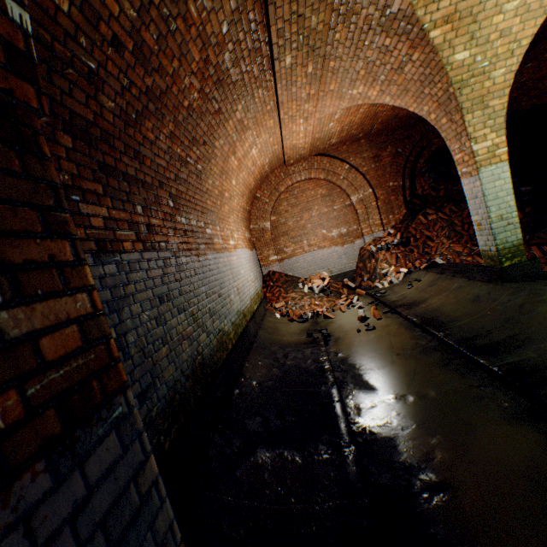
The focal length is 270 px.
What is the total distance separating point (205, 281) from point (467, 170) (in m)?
4.69

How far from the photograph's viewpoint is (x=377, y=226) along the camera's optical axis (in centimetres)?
953

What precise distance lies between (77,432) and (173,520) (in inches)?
23.3

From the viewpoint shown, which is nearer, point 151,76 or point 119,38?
point 119,38

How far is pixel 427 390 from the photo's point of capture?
3129 millimetres

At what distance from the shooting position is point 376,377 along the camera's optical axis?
3693 millimetres

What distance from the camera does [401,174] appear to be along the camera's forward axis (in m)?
9.30

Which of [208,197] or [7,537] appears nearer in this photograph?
[7,537]

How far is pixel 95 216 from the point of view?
208cm

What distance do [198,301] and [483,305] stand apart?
14.3 feet

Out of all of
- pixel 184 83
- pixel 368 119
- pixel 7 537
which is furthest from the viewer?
pixel 368 119

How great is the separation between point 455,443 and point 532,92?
10.0 meters

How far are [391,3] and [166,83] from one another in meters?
3.00

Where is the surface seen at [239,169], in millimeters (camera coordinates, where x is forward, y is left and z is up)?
(6699, 827, 2544)

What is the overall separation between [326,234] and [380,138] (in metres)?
3.71

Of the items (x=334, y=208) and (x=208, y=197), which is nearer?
(x=208, y=197)

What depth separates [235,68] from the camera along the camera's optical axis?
391 cm

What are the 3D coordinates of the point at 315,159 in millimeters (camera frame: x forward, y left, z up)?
(9445, -1461, 3940)

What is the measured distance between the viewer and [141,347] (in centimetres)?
224

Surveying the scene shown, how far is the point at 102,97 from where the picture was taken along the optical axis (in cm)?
224

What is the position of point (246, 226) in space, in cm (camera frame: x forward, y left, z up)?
(898, 88, 153)

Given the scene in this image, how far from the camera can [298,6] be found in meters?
3.28

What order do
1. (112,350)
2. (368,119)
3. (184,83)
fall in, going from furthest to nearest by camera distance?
1. (368,119)
2. (184,83)
3. (112,350)
